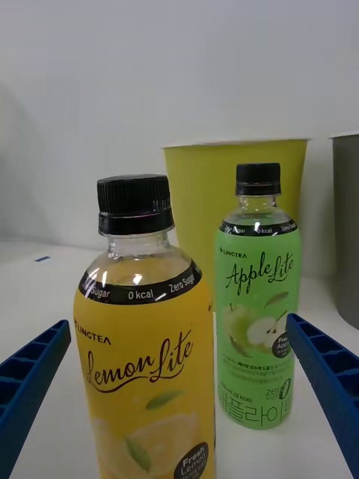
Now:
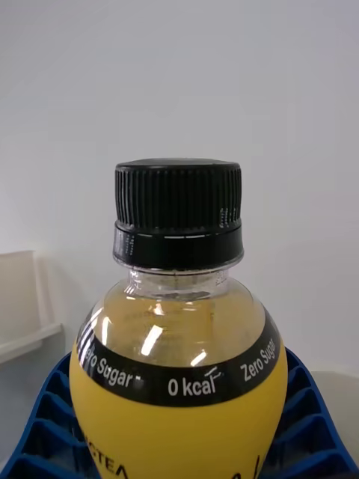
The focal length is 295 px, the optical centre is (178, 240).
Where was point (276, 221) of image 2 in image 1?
[230, 7]
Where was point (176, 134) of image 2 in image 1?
out of view
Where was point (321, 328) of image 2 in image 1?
[249, 111]
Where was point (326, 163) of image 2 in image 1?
out of view
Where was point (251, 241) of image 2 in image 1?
[205, 30]
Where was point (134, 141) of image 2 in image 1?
out of view
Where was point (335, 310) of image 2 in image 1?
[263, 92]
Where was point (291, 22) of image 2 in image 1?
out of view
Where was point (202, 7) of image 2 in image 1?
out of view
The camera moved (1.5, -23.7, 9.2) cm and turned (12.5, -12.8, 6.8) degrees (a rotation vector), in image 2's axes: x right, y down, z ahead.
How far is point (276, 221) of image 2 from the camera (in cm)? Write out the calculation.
Match in image 1: (230, 7)
Lens distortion: small
Without the rotation = (230, 7) rotated by (-12.5, 12.8, -6.8) degrees = (267, 81)
Parallax in y = 81 − 221 = -140 px
Pixels from centre = 81 − 240 = -159 px
Depth = (focal length × move down − pixels from centre × move ahead) / parallax = (295 × (-23.7) − (-159) × 9.2) / (-140) = (-6991.5 − (-1462.8)) / (-140) = -5528.7 / (-140) = 39.5 cm
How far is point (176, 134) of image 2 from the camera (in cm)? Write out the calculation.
Match in image 1: out of view, so can't triangulate
Depth by eye ≈ 45.0 cm
